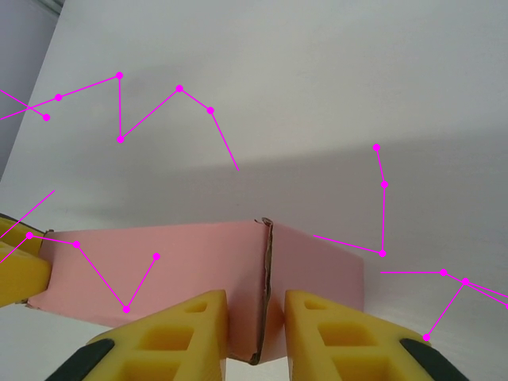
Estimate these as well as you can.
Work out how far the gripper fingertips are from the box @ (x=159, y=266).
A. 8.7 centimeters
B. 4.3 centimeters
B
